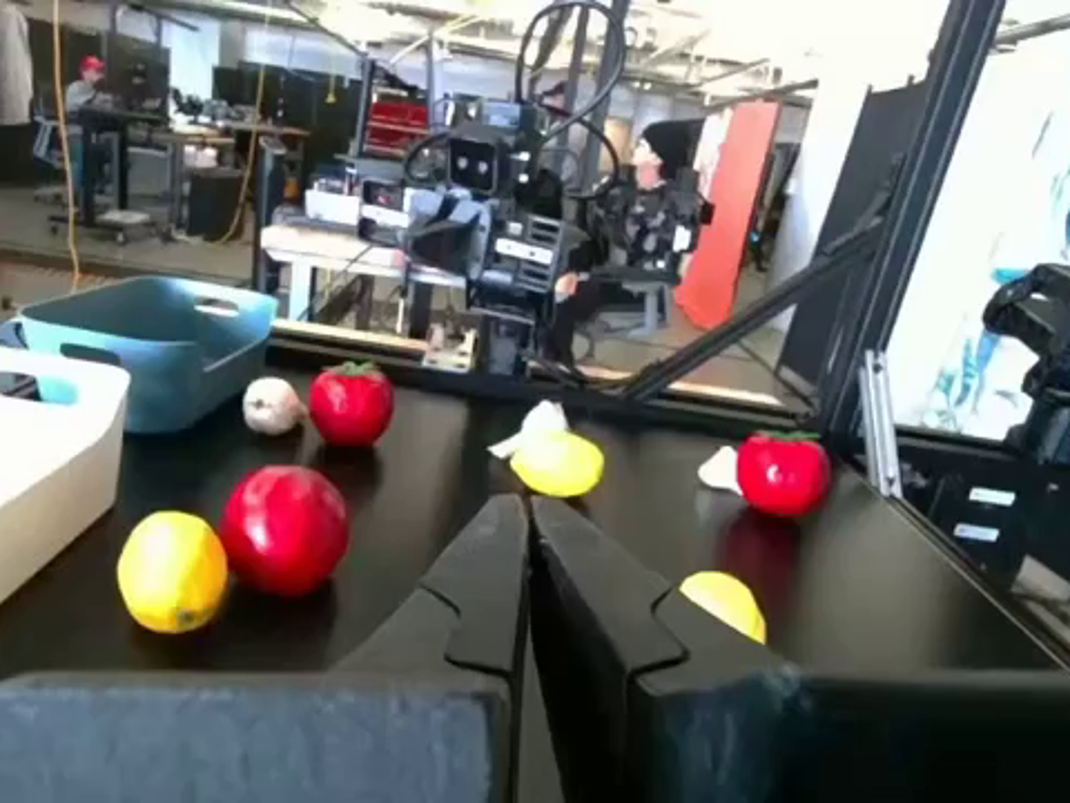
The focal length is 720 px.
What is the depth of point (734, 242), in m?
3.921
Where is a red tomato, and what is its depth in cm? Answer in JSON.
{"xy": [286, 511], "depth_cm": 37.2}
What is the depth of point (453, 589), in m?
0.073
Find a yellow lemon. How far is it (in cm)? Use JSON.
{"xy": [716, 589], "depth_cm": 36.8}
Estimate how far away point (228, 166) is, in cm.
462.9
